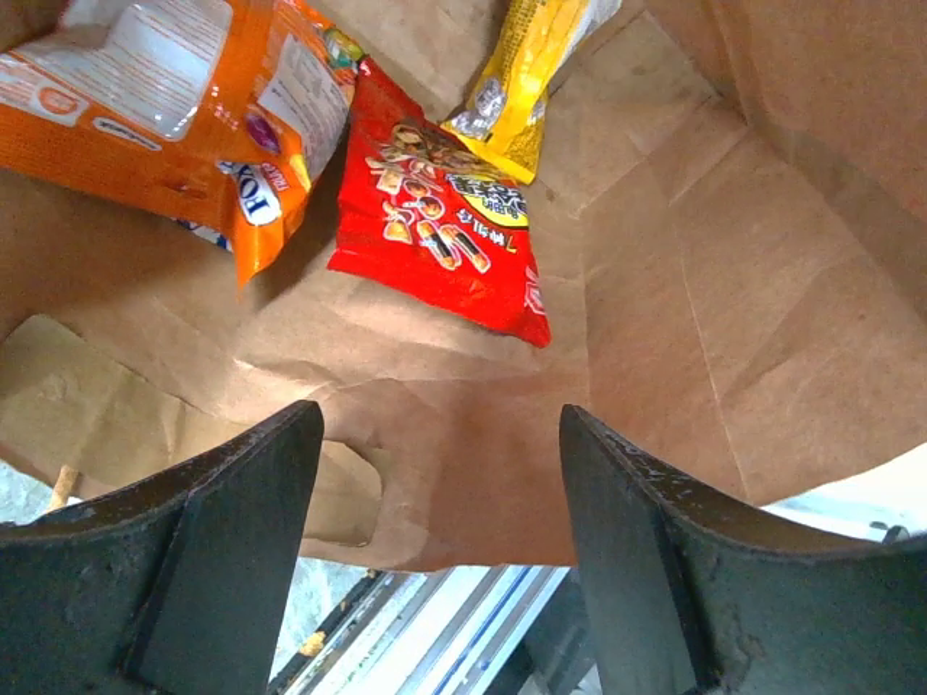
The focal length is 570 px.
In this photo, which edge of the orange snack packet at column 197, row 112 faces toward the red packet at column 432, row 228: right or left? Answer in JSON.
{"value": "right"}
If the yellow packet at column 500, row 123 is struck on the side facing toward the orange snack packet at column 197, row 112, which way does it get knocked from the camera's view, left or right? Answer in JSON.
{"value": "right"}
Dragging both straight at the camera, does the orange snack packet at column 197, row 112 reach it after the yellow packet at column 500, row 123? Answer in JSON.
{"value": "no"}
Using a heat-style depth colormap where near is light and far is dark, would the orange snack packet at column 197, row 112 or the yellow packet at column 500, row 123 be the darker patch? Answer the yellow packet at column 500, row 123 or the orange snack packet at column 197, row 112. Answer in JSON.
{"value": "the yellow packet"}
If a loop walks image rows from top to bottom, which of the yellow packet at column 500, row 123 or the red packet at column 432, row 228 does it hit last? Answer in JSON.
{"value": "the red packet"}
